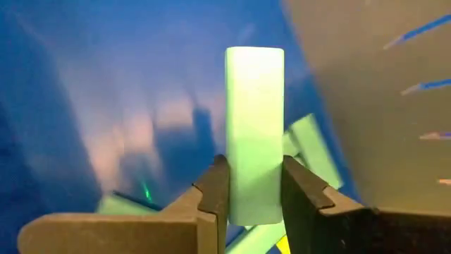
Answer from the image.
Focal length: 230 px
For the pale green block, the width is 21 mm.
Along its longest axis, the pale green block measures 66 mm.
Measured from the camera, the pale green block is 86 mm away.
